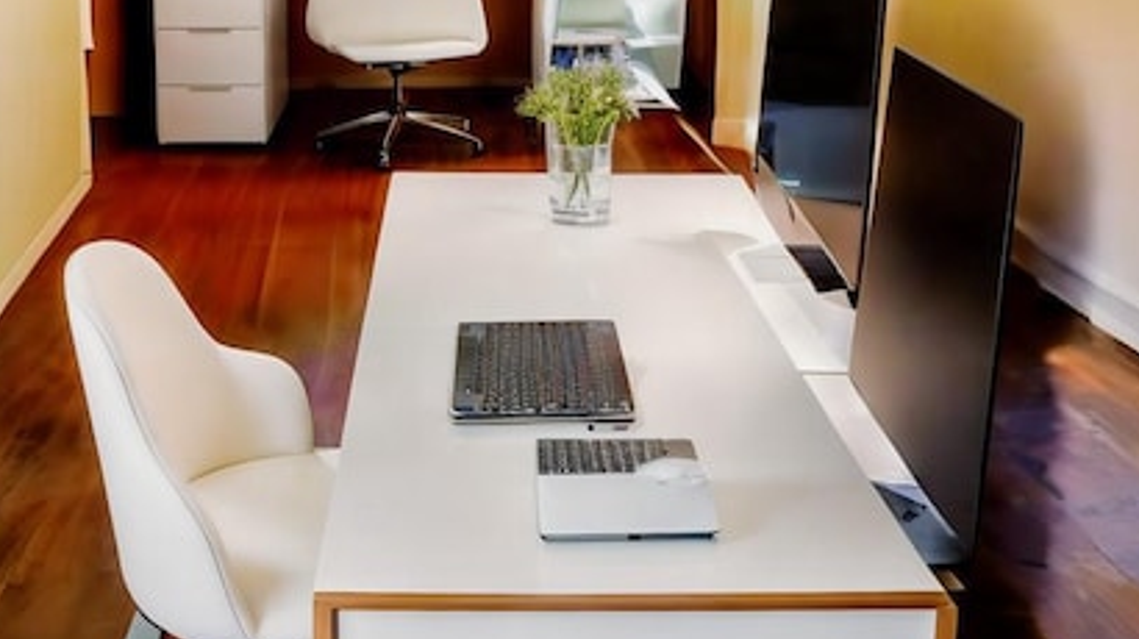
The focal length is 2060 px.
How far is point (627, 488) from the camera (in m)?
2.068
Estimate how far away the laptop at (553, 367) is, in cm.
264.0
